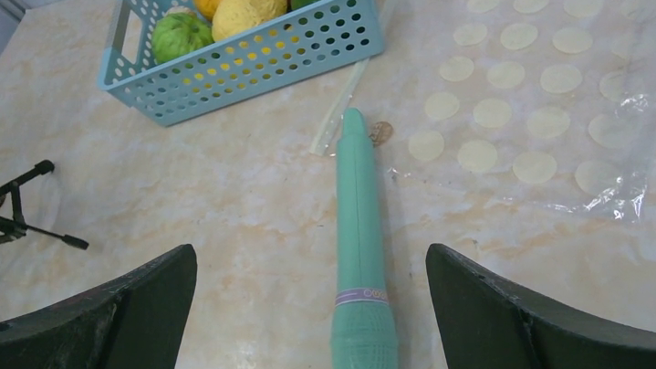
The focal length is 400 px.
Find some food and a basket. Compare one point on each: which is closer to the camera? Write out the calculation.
Food: at (182, 32), depth ≈ 42.0 cm
Basket: at (322, 36), depth ≈ 36.5 cm
Comparison: 36.5 < 42.0
Closer to the camera: basket
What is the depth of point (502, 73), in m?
0.340
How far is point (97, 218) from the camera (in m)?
0.437
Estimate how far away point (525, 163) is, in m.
0.300
